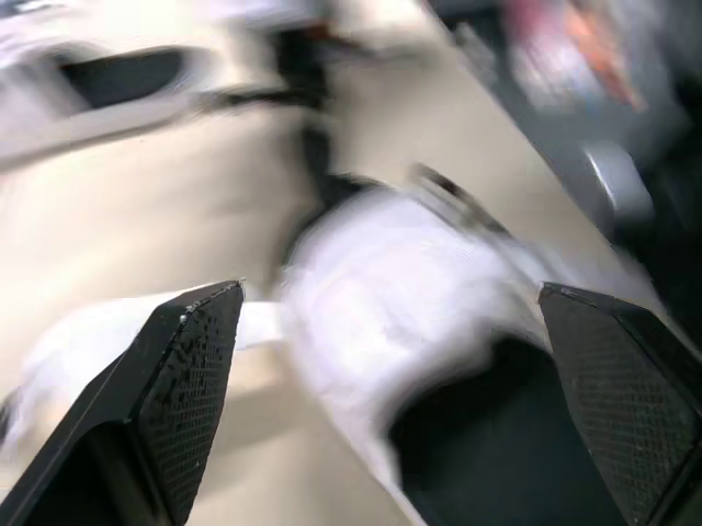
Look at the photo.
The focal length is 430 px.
- In this image, is pixel 218,302 over 0.13 meters away from the camera? (Y/N)
- N.
- If I'm looking through this camera, how far away is pixel 473,65? Use meters.
- 0.351 meters.
- What distance is pixel 216,293 from the camera at? Use meters.
- 0.085 meters.
- What's the as-the-crow-flies distance from pixel 229,347 to pixel 176,300? Use meters.
- 0.020 meters.
